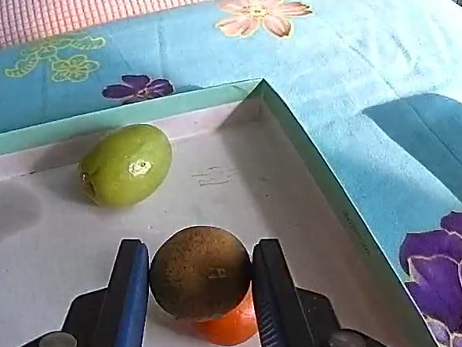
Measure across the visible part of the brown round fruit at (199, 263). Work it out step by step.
Real span ≈ 2.6 cm
Endpoints: (199, 225), (199, 322)
Apparent span = 322 - 225 = 97 px
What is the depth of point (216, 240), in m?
0.121
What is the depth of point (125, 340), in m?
0.083
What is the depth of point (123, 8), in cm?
45.2
